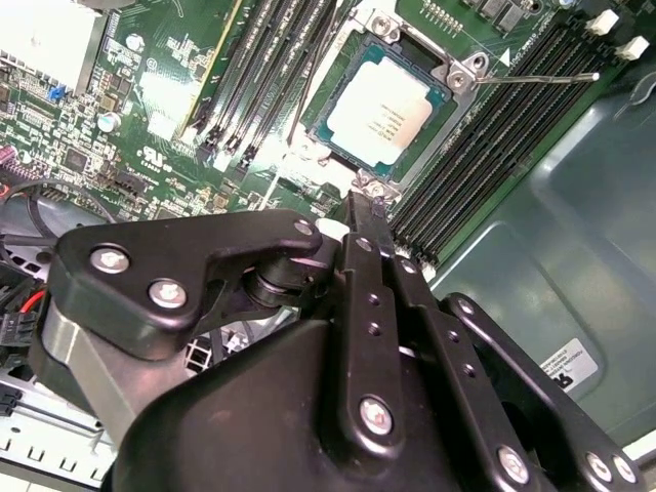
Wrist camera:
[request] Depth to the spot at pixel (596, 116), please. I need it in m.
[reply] It's about 0.207 meters away.
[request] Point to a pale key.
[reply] I can't find the pale key in this picture.
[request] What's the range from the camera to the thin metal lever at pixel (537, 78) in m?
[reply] I'd estimate 0.195 meters.
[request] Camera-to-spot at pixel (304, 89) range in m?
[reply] The depth is 0.205 meters.
